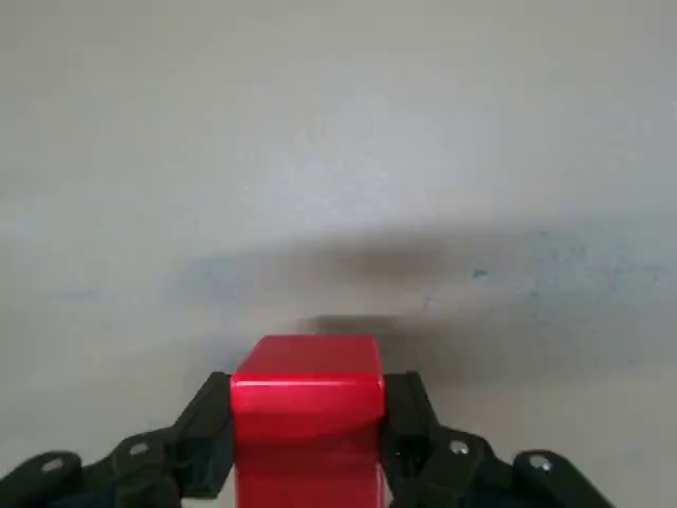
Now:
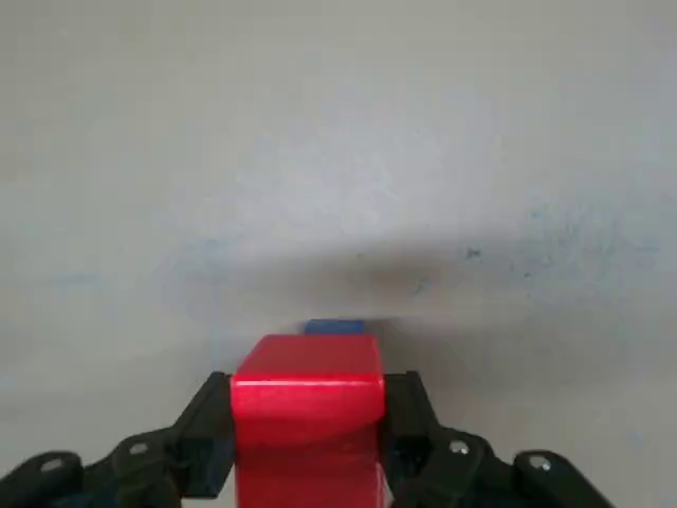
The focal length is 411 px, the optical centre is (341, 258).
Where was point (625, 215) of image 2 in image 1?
[633, 235]
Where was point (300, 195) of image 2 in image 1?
[306, 213]
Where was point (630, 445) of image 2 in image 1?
[634, 463]
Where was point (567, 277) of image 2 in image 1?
[573, 297]
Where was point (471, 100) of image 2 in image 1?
[479, 118]
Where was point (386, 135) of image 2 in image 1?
[393, 154]
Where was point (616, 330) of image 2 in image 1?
[621, 350]
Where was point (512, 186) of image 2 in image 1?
[519, 206]
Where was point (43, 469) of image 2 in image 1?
on the gripper
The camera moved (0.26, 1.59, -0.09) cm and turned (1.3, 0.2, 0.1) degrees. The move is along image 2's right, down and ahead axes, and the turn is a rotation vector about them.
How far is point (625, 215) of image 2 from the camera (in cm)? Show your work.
Match in image 1: (633, 235)
Lens distortion: small
With the camera's turn undone = (633, 235) rotated by (-1.3, -0.2, -0.1) degrees = (631, 244)
Shift in y = 244 − 215 = 29 px
Pixels from centre = 244 − 258 = -14 px
Depth = (focal length × move down − pixels from centre × move ahead) ÷ shift = (411 × 1.59 − (-14) × (-0.09)) ÷ 29 = (653.49 − 1.26) ÷ 29 = 652.23 ÷ 29 = 22.5 cm
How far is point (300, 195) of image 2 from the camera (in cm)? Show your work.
Match in image 1: (306, 213)
Lens distortion: small
With the camera's turn undone = (306, 213) rotated by (-1.3, -0.2, -0.1) degrees = (305, 222)
Shift in y = 222 − 195 = 27 px
Pixels from centre = 222 − 258 = -36 px
Depth = (focal length × move down − pixels from centre × move ahead) ÷ shift = (411 × 1.59 − (-36) × (-0.09)) ÷ 27 = (653.49 − 3.24) ÷ 27 = 650.25 ÷ 27 = 24.1 cm
